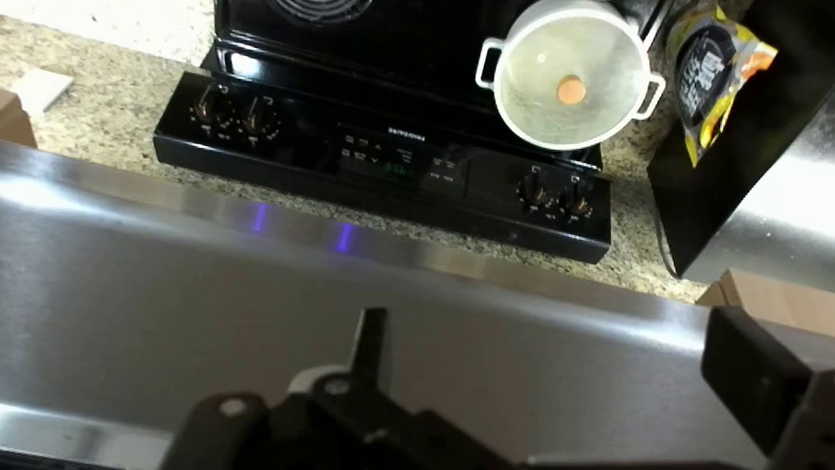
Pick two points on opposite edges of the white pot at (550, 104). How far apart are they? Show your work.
Real size ≈ 22.8 cm
Edge pixels: (502, 118), (637, 28)
Apparent size = sqrt((637 - 502)^2 + (118 - 28)^2) = 162 px
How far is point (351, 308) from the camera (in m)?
0.355
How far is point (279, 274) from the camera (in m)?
0.344
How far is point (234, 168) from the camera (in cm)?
90.5
